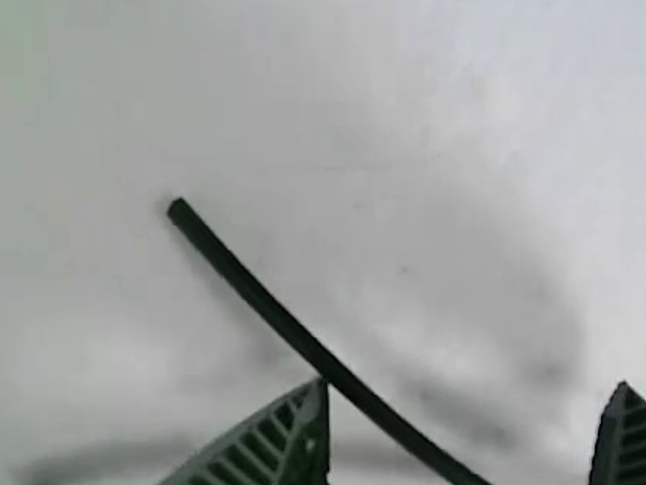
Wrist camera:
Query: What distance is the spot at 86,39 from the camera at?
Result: 4.6 inches
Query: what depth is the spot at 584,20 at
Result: 4.2 inches
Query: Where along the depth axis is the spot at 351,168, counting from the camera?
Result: 4.6 inches
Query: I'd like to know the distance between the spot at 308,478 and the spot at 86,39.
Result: 3.1 inches
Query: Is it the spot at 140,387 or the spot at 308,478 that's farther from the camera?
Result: the spot at 140,387
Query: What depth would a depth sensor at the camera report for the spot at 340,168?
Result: 4.7 inches
